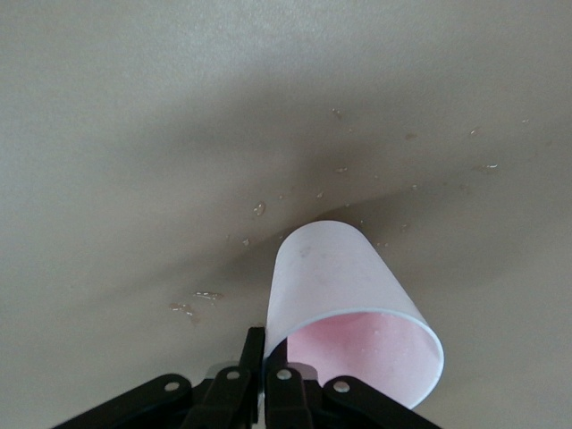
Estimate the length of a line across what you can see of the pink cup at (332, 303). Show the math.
Actual size ≈ 7.5 cm
Opposite edges: (272, 288), (432, 330)
Apparent size = √((432 - 272)² + (330 - 288)²) = 165 px
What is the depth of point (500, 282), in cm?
22.6
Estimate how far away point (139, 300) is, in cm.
22.5
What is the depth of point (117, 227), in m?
0.203
